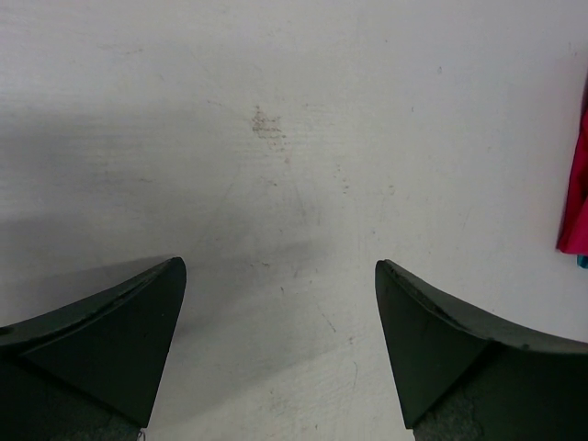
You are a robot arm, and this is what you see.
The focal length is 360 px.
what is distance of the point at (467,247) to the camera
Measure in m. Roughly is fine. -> 0.28m.
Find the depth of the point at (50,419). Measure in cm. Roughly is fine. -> 7cm.
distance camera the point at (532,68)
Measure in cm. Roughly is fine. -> 31cm.
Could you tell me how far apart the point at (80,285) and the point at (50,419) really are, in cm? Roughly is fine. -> 7cm.
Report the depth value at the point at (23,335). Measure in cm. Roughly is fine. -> 7cm.
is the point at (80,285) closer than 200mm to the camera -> Yes.
